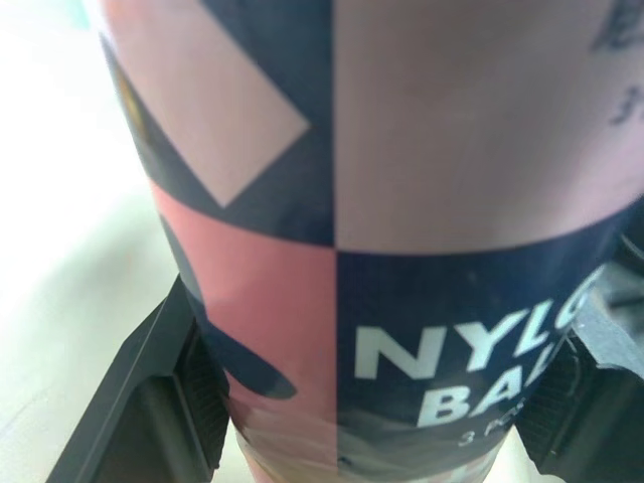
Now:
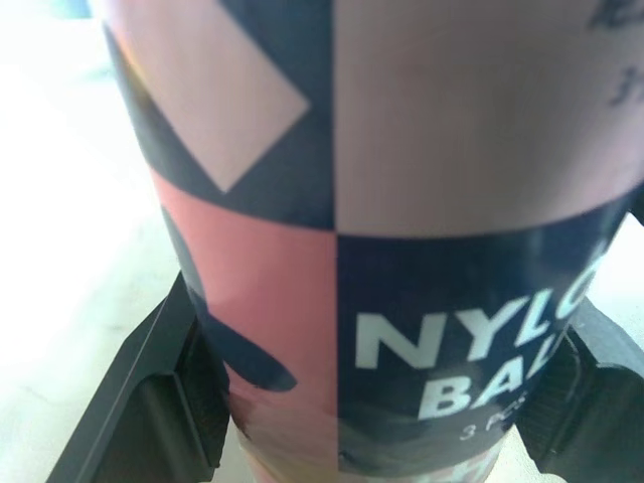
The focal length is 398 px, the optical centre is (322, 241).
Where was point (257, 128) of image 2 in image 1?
moved
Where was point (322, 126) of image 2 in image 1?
moved
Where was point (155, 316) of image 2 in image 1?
on the gripper
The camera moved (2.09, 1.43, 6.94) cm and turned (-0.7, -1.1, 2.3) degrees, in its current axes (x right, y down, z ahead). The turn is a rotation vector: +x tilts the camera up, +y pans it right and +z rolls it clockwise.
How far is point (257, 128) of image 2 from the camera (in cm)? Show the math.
In image 1: it moved, so can't triangulate
Depth by eye ≈ 3.9 cm
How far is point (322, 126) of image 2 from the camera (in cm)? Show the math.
In image 1: it moved, so can't triangulate
Depth by eye ≈ 3.7 cm
